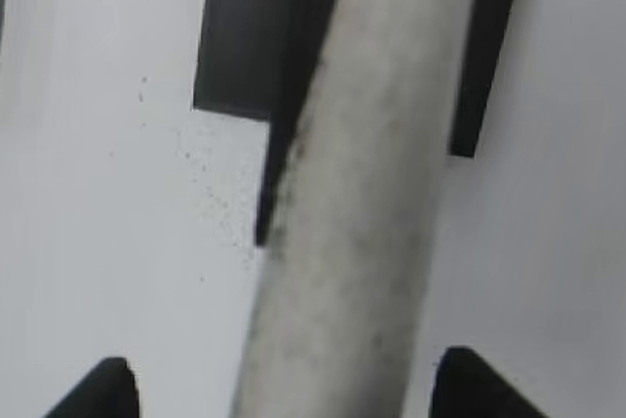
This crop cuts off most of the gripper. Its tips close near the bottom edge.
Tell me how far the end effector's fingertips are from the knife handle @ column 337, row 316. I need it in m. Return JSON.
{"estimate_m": 0.054}
